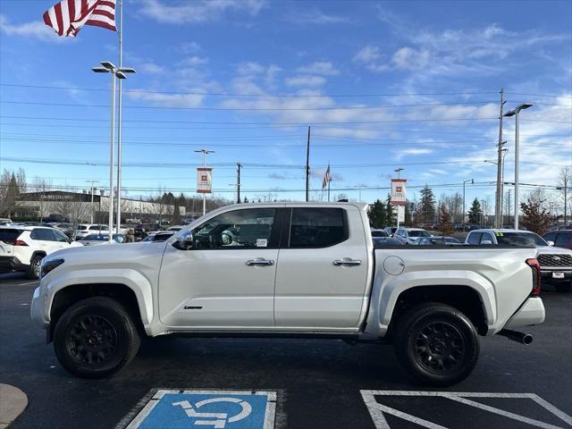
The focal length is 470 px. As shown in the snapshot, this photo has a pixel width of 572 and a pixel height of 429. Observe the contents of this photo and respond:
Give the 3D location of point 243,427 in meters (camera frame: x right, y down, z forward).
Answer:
(-0.36, 1.80, 4.00)

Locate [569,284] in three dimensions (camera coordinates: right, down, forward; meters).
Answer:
(8.04, 1.99, 13.40)

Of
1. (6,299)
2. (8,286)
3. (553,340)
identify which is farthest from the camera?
(8,286)

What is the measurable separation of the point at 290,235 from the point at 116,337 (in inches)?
87.0

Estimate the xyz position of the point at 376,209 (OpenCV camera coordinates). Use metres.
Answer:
(11.49, -0.62, 59.91)

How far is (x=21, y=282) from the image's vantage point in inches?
549

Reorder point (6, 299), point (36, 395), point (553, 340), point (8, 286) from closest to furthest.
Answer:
point (36, 395) < point (553, 340) < point (6, 299) < point (8, 286)

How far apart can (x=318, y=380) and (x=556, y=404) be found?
7.74ft

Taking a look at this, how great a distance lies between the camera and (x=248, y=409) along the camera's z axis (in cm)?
438

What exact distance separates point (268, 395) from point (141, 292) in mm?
1736

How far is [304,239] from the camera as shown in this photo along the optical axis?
17.3 ft

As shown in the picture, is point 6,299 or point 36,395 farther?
point 6,299

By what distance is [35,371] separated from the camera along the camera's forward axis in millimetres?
5531

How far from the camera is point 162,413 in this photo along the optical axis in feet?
14.1

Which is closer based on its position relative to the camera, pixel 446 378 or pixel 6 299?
pixel 446 378

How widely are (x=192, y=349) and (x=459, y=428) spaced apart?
148 inches

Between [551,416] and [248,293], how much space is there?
3.10 meters

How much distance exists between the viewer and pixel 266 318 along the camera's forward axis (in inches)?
202

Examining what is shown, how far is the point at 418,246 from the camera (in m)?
5.48

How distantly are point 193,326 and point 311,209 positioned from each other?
1846 mm

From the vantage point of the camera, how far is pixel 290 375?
5.41 m

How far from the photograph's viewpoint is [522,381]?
17.5 feet
